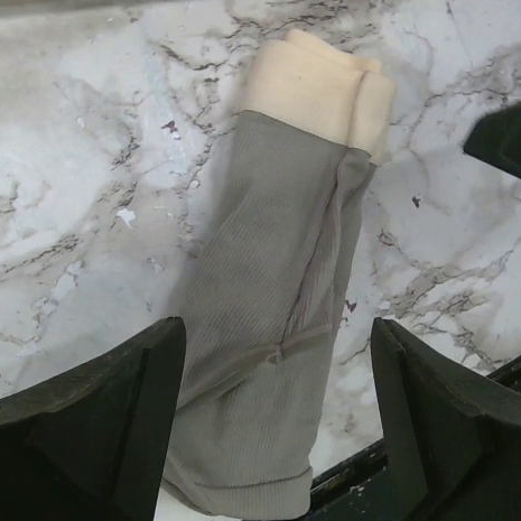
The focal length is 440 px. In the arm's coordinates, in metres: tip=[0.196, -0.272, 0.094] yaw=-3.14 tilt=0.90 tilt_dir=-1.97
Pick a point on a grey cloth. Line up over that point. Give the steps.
Grey cloth: pixel (262, 305)
Going straight down, the gripper lands at: (225, 307)
Error right in the image ≈ 0.016 m
Error up in the image ≈ 0.000 m
Image right, in the arm's axes = (cos(yaw), sin(yaw)) = (cos(-3.14), sin(-3.14)) = (-1.000, -0.002)
Image up, in the arm's axes = (-sin(yaw), cos(yaw)) = (0.002, -1.000)
Move = error right × image right + error up × image up = 0.016 × (-1.000, -0.002) + 0.000 × (0.002, -1.000) = (-0.016, 0.000) m
New position = tip + move = (0.196, -0.272) + (-0.016, 0.000) = (0.180, -0.272) m
Length of the move = √((-0.016)² + 0.000²) = 0.016 m
Lined up already (within 0.02 m)? 0.016 < 0.02, so yes
